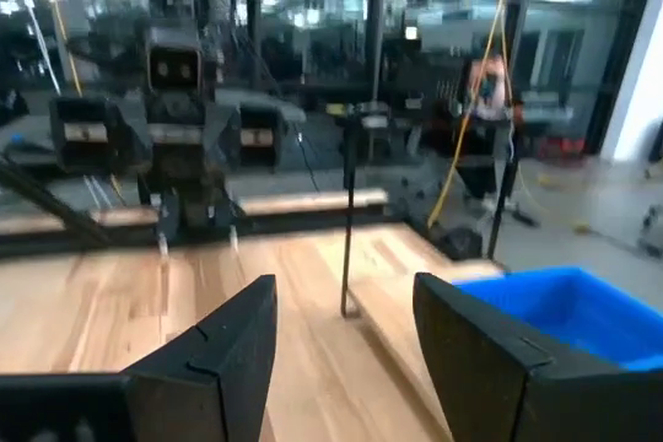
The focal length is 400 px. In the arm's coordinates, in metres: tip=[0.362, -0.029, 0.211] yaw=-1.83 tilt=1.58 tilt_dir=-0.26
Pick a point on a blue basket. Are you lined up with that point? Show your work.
Blue basket: at (559, 300)
Going straight down, the gripper lands: below the picture
Offset right in the picture: about 0.214 m
Offset up in the picture: about 0.212 m
Picture right, in the arm's axes = (cos(yaw), sin(yaw)) = (cos(-1.83), sin(-1.83)) = (-0.256, -0.967)
Picture up, in the arm's axes = (-sin(yaw), cos(yaw)) = (0.967, -0.256)
Move = offset right * picture right + offset up * picture up = 0.214 * (-0.256, -0.967) + 0.212 * (0.967, -0.256) = (0.150, -0.261) m
New position = tip + move = (0.362, -0.029) + (0.150, -0.261) = (0.512, -0.290) m
Distance to move = sqrt(0.150^2 + (-0.261)^2) = 0.301 m
Lined up (within 0.02 m)? 0.301 >= 0.02, so no
